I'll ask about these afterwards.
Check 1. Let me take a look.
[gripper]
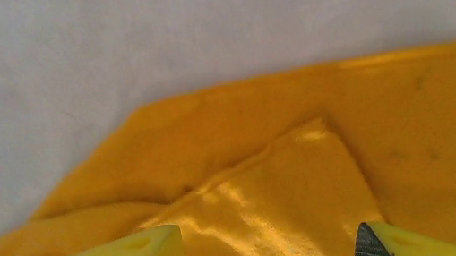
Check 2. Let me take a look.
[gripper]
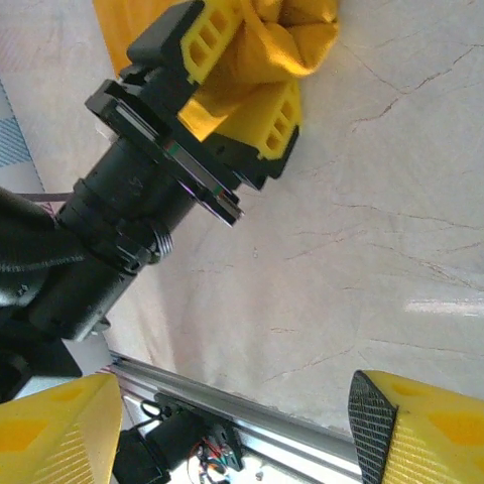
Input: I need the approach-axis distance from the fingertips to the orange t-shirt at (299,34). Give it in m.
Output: The orange t-shirt at (299,34) is 0.179 m ahead.
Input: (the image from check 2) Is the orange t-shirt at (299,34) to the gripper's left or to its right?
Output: Right, no doubt.
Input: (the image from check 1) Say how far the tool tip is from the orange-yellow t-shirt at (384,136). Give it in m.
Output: My estimate: 0.103 m.
